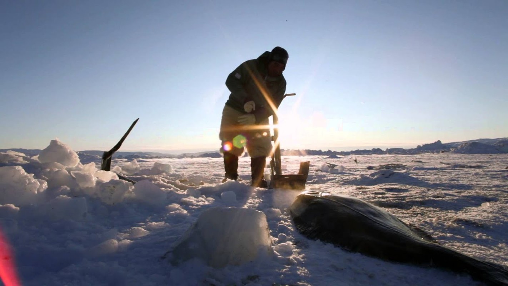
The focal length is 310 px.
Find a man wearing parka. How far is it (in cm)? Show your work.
Pixel: (252, 113)
Edges: (237, 178), (265, 52)
Span in pixels = √((265 - 237)² + (178 - 52)²) = 129 px
Real span ≈ 149.7 cm
Distance from the camera = focal length · real span / span in pixels = 310 · 149.7 / 129 = 359.7 cm
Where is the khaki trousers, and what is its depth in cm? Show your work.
Pixel: (244, 135)
Edges: (220, 122), (271, 149)
Span in pixels = √((271 - 220)² + (149 - 122)²) = 58 px
Real span ≈ 68.2 cm
Distance from the camera = focal length · real span / span in pixels = 310 · 68.2 / 58 = 364.5 cm
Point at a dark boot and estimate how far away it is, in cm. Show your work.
Pixel: (258, 172)
Edges: (257, 157), (259, 187)
Span in pixels = √((259 - 257)² + (187 - 157)²) = 30 px
Real span ≈ 34.6 cm
Distance from the camera = focal length · real span / span in pixels = 310 · 34.6 / 30 = 357.5 cm
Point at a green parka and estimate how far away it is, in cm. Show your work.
Pixel: (255, 87)
Edges: (243, 62), (269, 116)
Span in pixels = √((269 - 243)² + (116 - 62)²) = 60 px
Real span ≈ 67.1 cm
Distance from the camera = focal length · real span / span in pixels = 310 · 67.1 / 60 = 346.7 cm
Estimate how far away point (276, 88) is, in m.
3.673
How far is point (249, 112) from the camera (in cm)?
343.1
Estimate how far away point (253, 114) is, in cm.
337.2
